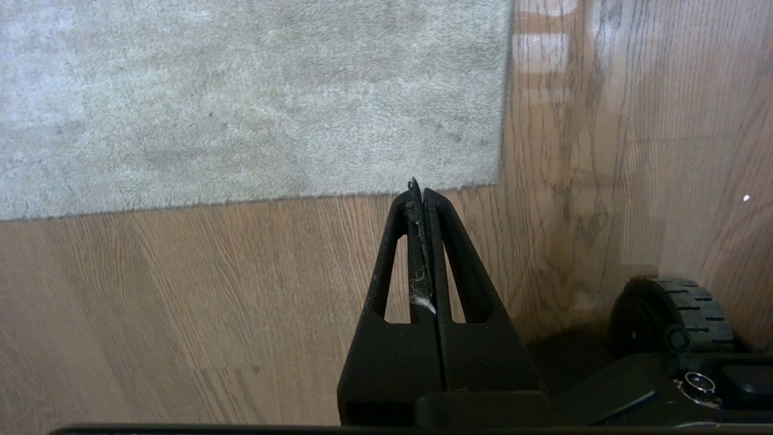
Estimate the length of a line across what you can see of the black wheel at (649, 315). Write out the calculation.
Physical size ≈ 13.7 cm
Edges: (610, 317), (723, 313)
Size in pixels = √((723 - 610)² + (317 - 313)²) = 113 px
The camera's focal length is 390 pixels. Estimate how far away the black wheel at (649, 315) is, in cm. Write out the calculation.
Distance = focal length × physical size / size in pixels = 390 × 13.7 / 113 = 47.3 cm
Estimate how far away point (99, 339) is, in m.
0.612
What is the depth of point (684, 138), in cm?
46.2
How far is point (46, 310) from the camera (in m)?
0.593
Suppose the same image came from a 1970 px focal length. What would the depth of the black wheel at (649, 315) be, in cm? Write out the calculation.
Distance = focal length × physical size / size in pixels = 1970 × 13.7 / 113 = 238.8 cm
